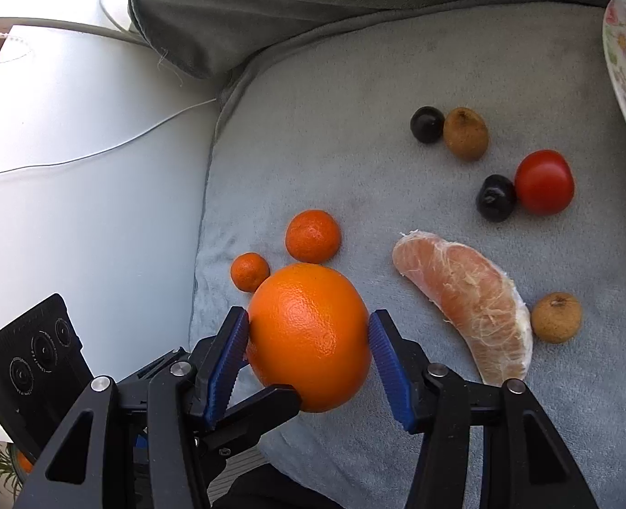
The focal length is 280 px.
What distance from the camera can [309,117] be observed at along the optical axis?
231 millimetres

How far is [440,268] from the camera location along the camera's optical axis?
131mm

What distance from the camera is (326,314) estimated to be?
112 millimetres

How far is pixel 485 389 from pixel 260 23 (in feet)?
1.063

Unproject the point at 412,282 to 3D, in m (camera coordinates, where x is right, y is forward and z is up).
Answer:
(0.060, 0.163, -0.017)

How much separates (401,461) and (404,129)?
0.224 m

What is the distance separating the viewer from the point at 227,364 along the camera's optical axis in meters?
0.087

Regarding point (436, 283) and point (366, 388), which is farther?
point (366, 388)

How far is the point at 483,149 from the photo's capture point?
0.390 feet

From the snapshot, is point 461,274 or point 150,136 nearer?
point 461,274

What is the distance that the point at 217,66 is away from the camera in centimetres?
27.8

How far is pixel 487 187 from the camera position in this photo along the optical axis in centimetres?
11.7

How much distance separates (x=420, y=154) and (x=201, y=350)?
0.526ft

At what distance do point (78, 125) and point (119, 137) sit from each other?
0.064 metres

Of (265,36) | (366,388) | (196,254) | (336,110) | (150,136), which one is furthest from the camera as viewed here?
(196,254)

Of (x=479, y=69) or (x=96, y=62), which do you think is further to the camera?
(x=96, y=62)

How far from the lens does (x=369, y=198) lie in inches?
7.38

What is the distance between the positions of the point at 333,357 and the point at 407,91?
17.3 centimetres

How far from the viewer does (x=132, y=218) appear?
1.056ft

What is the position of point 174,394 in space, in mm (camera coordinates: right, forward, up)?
(-37, 63, -38)

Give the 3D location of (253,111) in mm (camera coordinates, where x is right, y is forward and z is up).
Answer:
(-69, 296, 167)

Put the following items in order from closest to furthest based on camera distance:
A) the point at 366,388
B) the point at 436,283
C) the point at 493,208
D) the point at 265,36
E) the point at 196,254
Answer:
1. the point at 493,208
2. the point at 436,283
3. the point at 366,388
4. the point at 265,36
5. the point at 196,254

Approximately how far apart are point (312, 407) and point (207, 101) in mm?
394
